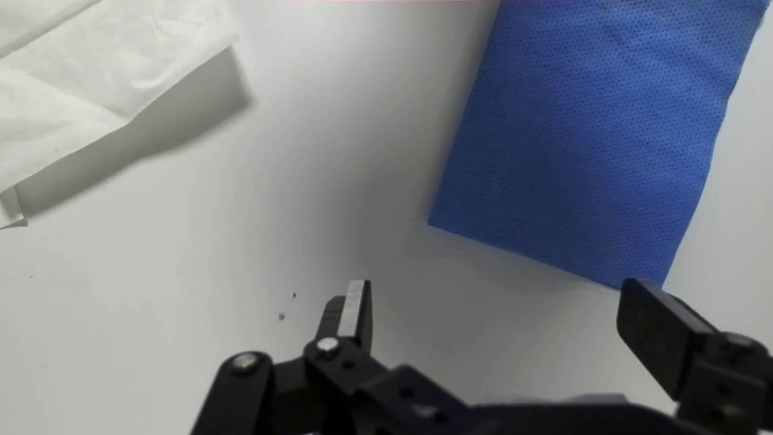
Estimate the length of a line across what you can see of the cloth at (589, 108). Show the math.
Actual size ≈ 19.8 cm
Opposite edges: (479, 71), (712, 151)
Size in the image = sqrt((712 - 479)^2 + (151 - 71)^2) = 246 px
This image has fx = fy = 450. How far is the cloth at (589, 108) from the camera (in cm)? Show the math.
Depth = focal length * actual size / size in the image = 450 * 19.8 / 246 = 36.2 cm
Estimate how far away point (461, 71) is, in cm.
34.6
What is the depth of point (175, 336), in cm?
35.0
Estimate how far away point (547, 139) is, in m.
0.351
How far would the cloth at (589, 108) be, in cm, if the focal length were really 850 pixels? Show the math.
Depth = focal length * actual size / size in the image = 850 * 19.8 / 246 = 68.4 cm
